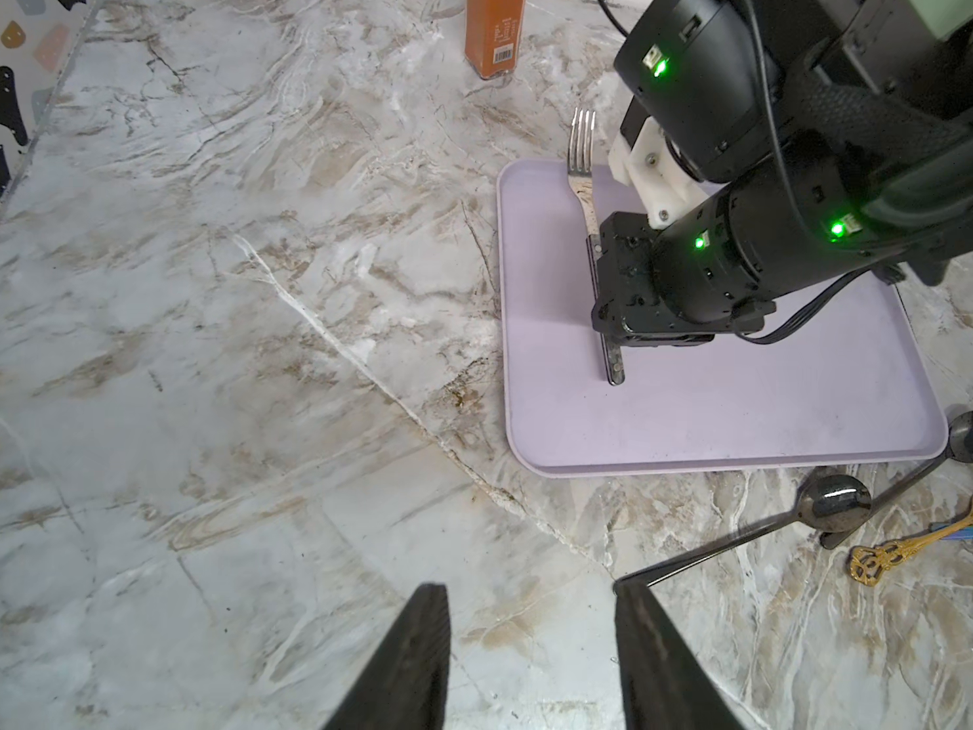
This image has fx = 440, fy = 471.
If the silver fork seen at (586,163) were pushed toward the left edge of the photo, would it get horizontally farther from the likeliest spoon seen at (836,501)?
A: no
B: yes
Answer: B
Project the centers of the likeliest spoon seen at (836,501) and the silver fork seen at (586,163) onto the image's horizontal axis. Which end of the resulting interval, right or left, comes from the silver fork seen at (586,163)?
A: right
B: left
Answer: B
